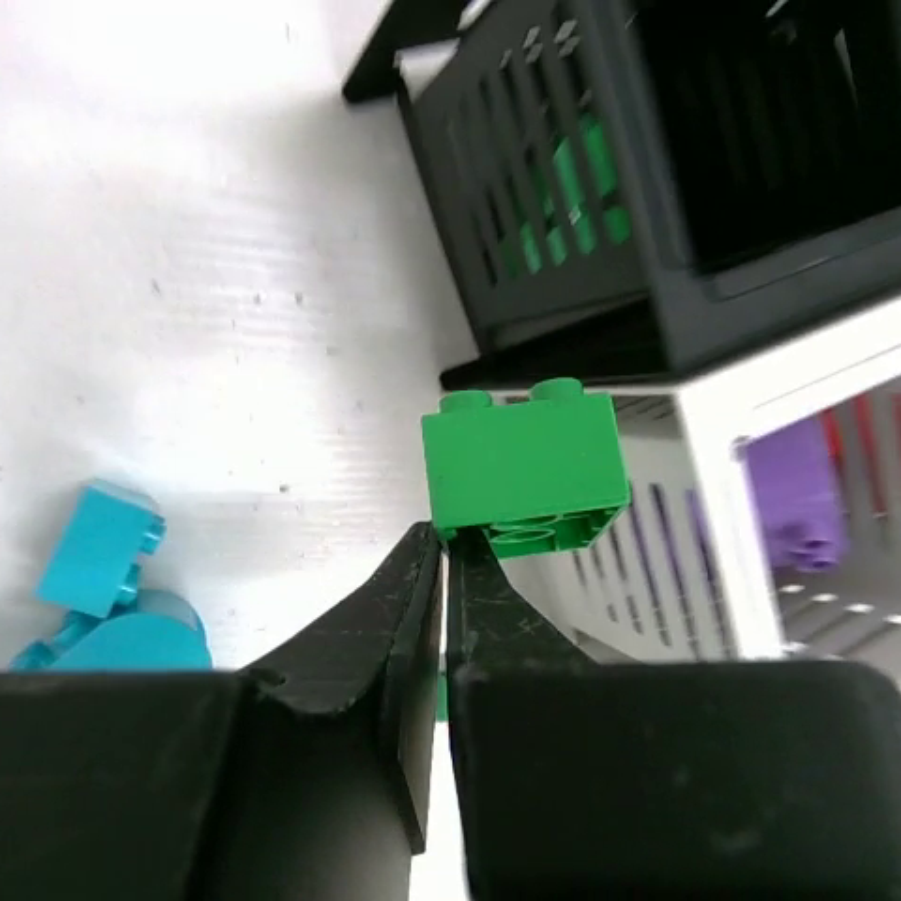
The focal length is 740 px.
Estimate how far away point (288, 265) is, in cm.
24.0
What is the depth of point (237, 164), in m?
0.23
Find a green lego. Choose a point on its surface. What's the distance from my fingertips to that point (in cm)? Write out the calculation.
Where the fingertips would meet: pixel (443, 541), depth ≈ 14.9 cm
Green lego: pixel (532, 473), depth ≈ 11.5 cm
Ahead = object depth − fingertip depth = 11.5 − 14.9 = -3.4 cm
Right of the fingertips ≈ 1.5 cm
Down from the fingertips ≈ -1.4 cm
Total distance = √(ahead² + right² + down²) = √((-3.4)² + 1.5² + (-1.4)²) = 4.0 cm
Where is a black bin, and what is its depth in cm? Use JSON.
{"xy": [669, 183], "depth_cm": 14.1}
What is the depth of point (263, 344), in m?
0.24
